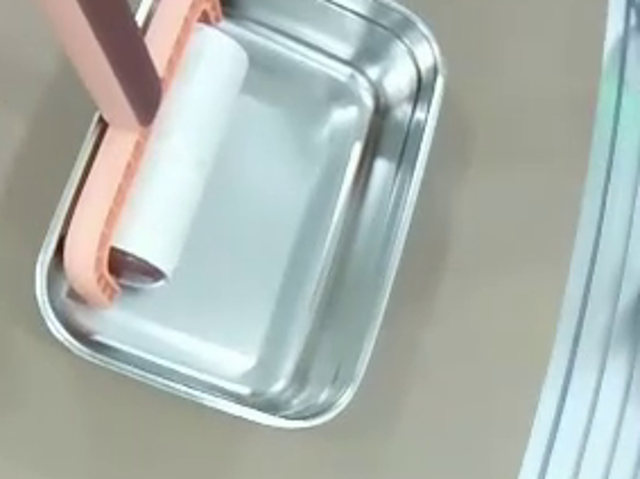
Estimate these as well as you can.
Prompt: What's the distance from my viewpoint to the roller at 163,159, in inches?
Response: 11.8 in.

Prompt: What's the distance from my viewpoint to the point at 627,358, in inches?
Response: 23.9 in.

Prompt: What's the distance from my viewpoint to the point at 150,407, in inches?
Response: 12.9 in.

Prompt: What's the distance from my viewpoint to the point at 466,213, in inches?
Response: 15.8 in.

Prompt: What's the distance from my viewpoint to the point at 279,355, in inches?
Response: 13.8 in.

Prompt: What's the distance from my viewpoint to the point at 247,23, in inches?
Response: 14.6 in.

